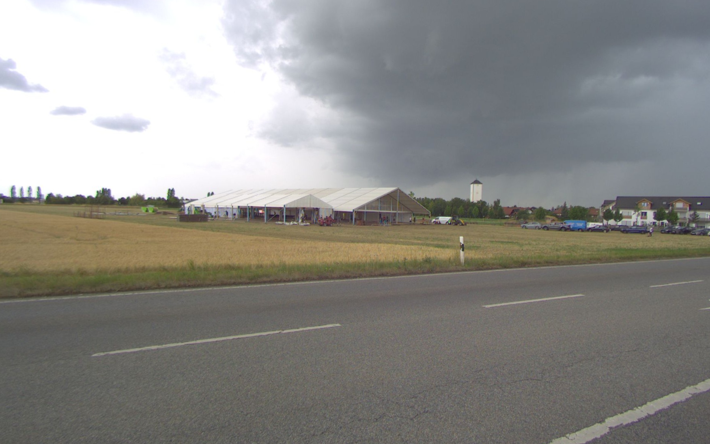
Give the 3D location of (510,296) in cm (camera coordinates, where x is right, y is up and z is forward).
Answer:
(308, -142, 796)

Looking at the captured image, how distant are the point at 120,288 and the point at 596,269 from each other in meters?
13.3

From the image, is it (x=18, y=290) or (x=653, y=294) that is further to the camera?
(x=653, y=294)

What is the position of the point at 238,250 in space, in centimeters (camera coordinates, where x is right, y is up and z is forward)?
(-469, -110, 1602)

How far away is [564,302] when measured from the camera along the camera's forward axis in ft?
24.7

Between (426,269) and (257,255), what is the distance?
6229 millimetres

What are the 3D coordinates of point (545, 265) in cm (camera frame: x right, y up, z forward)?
(649, -143, 1365)

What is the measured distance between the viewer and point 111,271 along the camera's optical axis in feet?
31.2

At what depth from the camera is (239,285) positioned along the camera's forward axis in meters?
8.63

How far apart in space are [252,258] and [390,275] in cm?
506

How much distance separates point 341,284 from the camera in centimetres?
899

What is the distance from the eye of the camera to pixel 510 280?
33.1 feet

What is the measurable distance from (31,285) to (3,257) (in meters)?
5.65

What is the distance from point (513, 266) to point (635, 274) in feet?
11.0

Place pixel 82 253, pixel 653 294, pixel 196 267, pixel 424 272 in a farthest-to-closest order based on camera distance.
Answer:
pixel 82 253 > pixel 424 272 > pixel 196 267 > pixel 653 294

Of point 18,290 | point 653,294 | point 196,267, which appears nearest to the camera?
point 18,290

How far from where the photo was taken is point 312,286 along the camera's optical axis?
8.80 m

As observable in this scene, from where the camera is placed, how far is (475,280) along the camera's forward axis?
10032 millimetres

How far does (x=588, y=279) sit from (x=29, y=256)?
15.9m

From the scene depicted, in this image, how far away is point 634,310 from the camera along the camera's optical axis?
6.95 meters

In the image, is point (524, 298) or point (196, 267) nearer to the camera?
point (524, 298)

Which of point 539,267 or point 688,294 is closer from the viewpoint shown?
point 688,294

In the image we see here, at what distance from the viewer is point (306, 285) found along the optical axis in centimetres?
890
